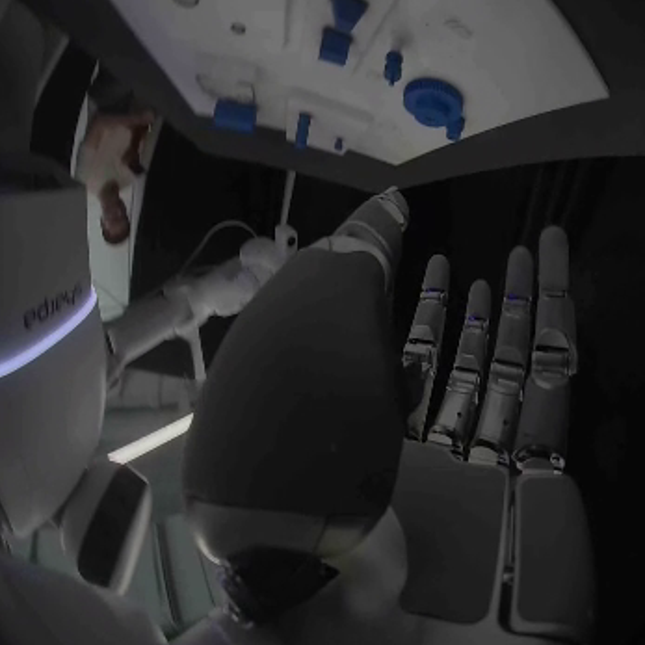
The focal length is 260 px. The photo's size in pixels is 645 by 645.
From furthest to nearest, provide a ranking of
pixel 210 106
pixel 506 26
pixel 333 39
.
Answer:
pixel 210 106
pixel 333 39
pixel 506 26

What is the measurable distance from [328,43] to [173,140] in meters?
1.408

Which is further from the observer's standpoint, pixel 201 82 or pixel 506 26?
pixel 201 82

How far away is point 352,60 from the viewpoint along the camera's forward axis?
0.179m

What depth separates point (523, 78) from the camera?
12.1 centimetres

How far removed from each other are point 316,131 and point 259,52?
0.168 meters

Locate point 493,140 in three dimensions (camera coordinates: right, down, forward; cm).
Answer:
(20.7, -18.2, 23.5)

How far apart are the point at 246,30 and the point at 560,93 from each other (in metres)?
0.272

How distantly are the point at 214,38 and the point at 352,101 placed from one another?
170mm

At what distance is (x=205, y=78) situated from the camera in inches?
8.69

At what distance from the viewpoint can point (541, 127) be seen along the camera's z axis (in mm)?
161

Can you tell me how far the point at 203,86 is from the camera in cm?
24.0

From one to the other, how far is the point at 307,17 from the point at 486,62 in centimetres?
14.2

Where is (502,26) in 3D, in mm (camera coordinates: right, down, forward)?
(108, -153, 89)

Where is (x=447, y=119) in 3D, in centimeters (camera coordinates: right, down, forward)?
(12.0, -16.5, 20.3)

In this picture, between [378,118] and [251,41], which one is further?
[378,118]

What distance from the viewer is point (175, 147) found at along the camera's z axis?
3.693ft

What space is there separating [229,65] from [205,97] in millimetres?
132

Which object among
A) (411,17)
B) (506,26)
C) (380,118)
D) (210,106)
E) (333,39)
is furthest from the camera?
(210,106)

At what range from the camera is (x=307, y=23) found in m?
0.142

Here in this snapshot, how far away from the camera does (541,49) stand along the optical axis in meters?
0.086

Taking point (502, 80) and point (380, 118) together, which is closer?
point (502, 80)

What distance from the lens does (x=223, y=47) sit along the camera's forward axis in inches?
7.48
